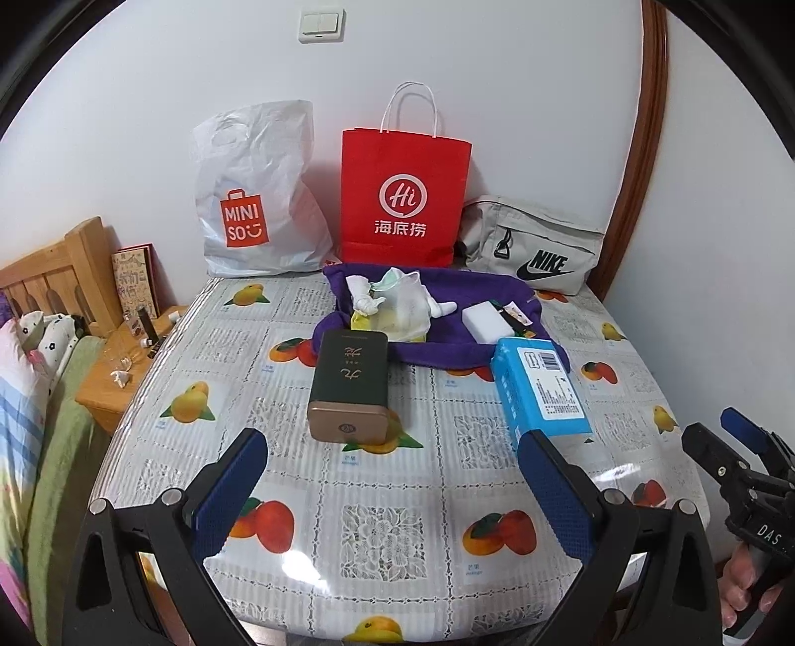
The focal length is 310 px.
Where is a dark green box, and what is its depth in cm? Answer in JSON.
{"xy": [351, 378], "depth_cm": 31.2}
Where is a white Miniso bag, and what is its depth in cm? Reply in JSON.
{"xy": [259, 209], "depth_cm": 42.5}
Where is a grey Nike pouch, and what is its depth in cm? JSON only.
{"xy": [532, 249], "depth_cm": 55.8}
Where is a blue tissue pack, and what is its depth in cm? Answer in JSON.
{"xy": [542, 388], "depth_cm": 33.0}
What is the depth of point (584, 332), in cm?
53.2
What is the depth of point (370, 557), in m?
0.230
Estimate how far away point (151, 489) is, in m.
0.232
